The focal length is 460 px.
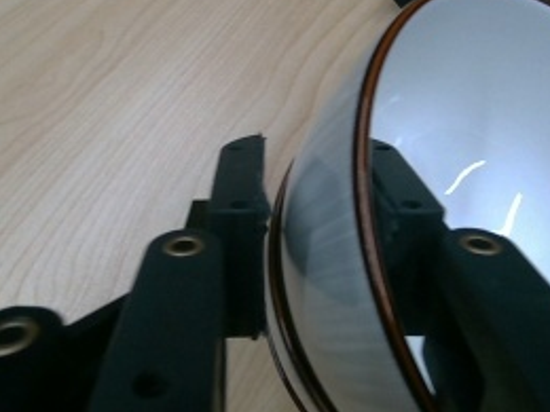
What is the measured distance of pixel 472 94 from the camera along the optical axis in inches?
6.37

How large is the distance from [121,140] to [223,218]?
170 mm

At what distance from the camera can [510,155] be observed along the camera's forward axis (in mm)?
172

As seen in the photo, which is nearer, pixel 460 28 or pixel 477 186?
pixel 460 28

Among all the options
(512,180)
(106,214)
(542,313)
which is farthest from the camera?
(106,214)

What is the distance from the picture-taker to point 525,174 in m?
0.173

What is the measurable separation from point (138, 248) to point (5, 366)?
159mm

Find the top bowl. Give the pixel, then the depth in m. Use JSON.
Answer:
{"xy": [548, 172], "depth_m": 0.171}

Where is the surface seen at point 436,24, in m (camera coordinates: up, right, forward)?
(0.055, 0.049, 0.136)

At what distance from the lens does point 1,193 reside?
218 mm

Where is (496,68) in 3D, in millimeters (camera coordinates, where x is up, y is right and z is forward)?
(48, 77, 157)

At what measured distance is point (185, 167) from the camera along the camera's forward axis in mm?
230

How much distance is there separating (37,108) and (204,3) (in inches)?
4.51

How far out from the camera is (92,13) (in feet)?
0.870

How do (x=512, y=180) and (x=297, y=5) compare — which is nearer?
(x=512, y=180)

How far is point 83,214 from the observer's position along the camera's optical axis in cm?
21.6

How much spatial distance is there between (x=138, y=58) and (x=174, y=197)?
0.292 feet

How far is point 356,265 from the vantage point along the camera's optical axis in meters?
0.079
